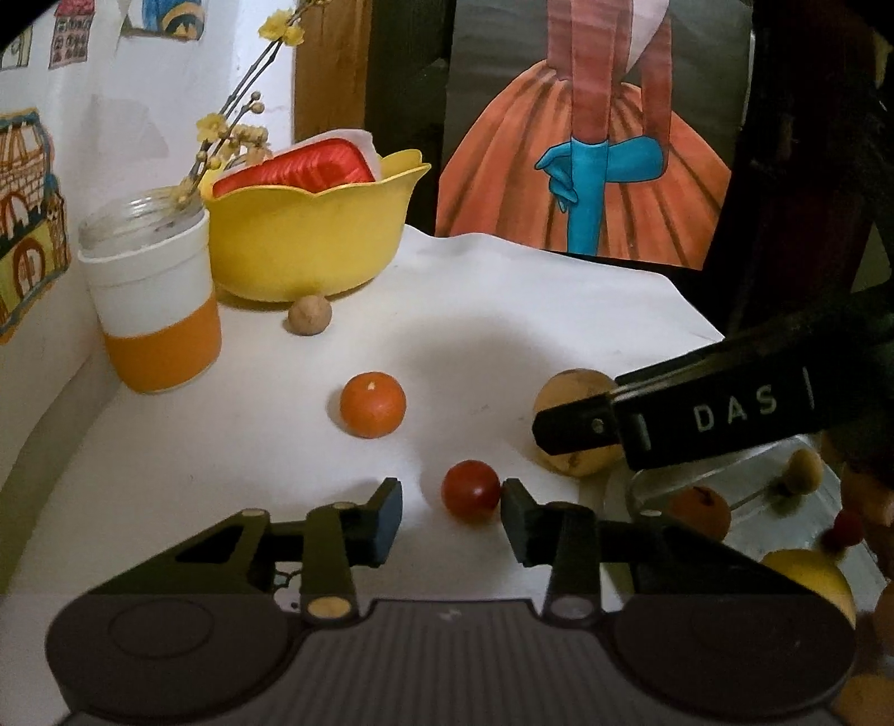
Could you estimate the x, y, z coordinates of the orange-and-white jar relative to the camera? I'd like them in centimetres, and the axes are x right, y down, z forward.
(-15.1, -6.9, 15.4)
